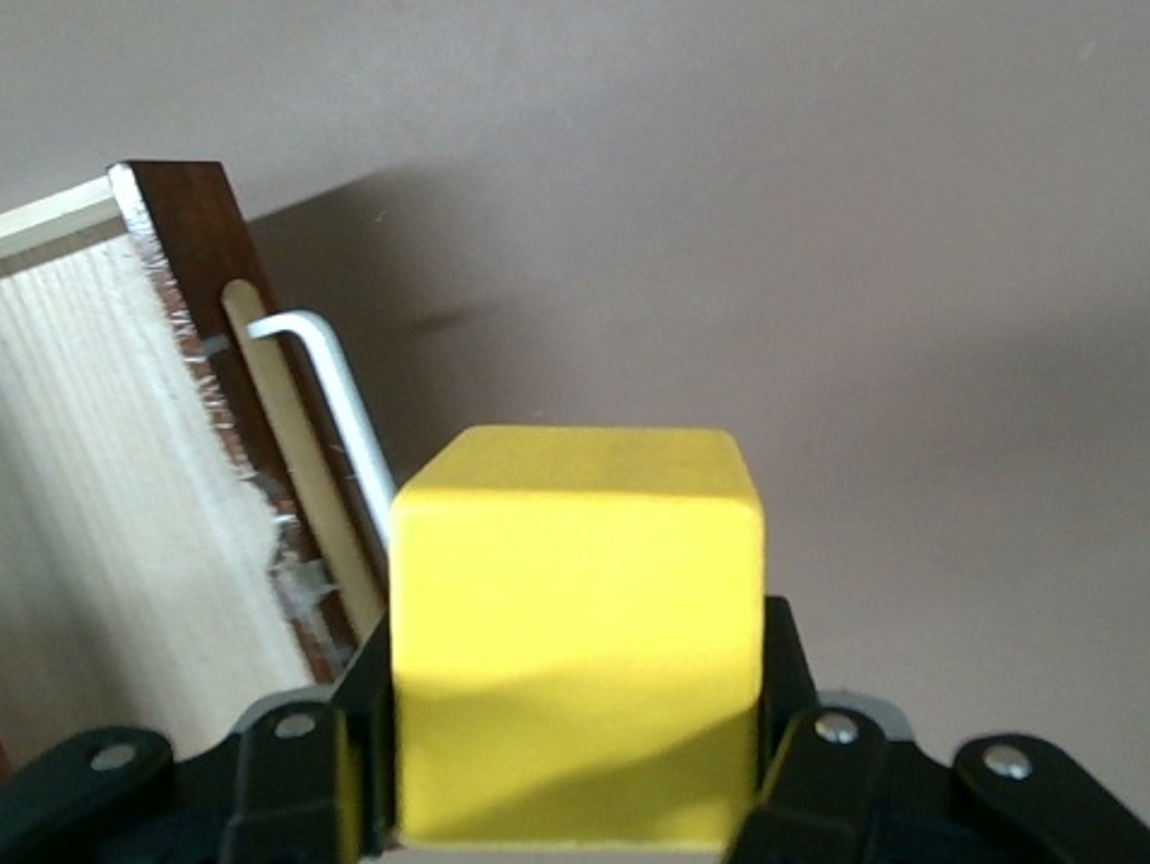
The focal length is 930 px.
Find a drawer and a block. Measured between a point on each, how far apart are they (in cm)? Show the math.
Drawer: pixel (54, 475), depth ~ 48.0 cm
Block: pixel (573, 629), depth ~ 12.8 cm
Difference across the image ~ 30.5 cm
Depth difference = 48.0 - 12.8 = 35.2 cm
Total distance = sqrt(difference across the image**2 + depth difference**2) = sqrt(30.5**2 + 35.2**2) = 46.6 cm
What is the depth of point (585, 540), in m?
0.13
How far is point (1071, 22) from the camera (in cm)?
49.5
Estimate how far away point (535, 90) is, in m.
0.54
